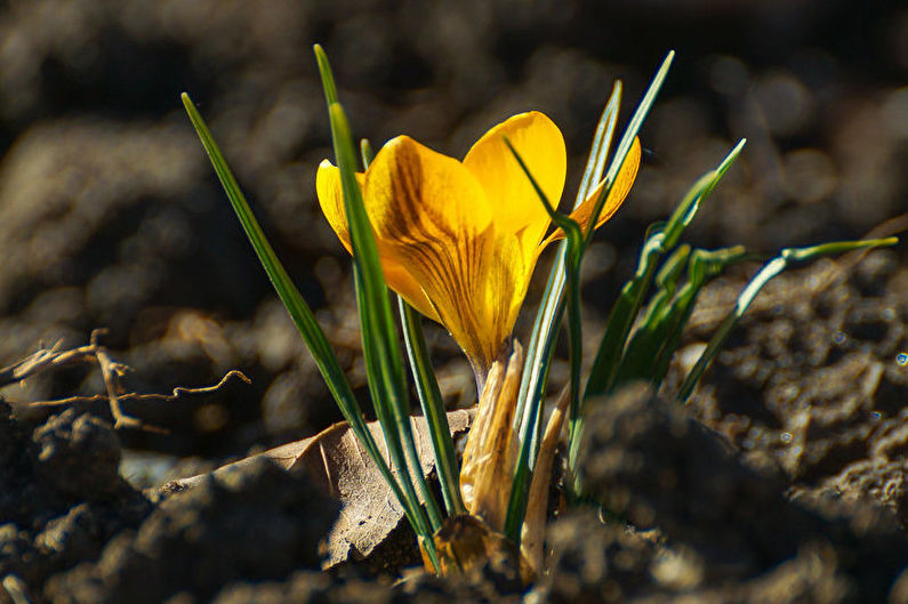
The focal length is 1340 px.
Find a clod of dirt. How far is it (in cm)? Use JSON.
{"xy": [79, 457], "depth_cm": 17.4}
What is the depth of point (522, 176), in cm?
19.3
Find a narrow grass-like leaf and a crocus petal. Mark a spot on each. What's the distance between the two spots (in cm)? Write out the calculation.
Narrow grass-like leaf: pixel (378, 323), depth ≈ 17.4 cm
Crocus petal: pixel (441, 239), depth ≈ 18.8 cm
Difference across the image ≈ 1.4 cm
Depth difference = 18.8 - 17.4 = 1.4 cm
Distance = √(difference across the image² + depth difference²) = √(1.4² + 1.4²) = 2.0 cm
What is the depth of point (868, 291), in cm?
23.7
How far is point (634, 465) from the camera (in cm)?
15.0
